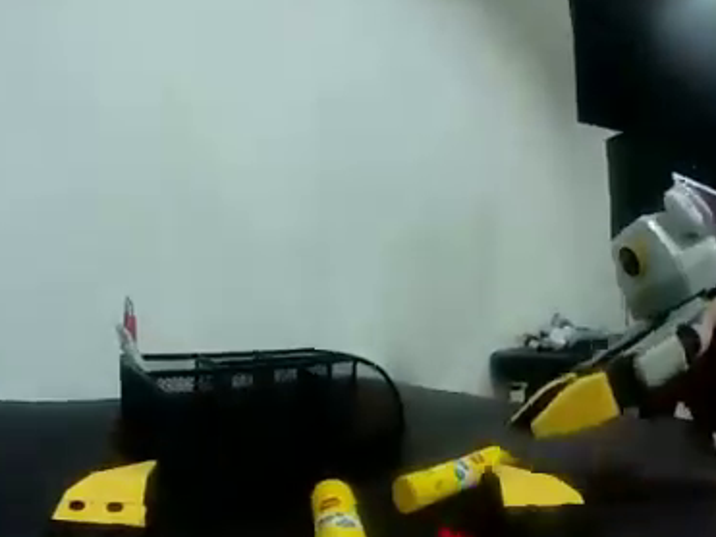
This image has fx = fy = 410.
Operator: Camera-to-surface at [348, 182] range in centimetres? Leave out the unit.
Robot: 88
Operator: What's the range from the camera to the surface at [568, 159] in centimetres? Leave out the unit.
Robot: 214
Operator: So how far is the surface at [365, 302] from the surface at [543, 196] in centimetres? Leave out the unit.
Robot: 131
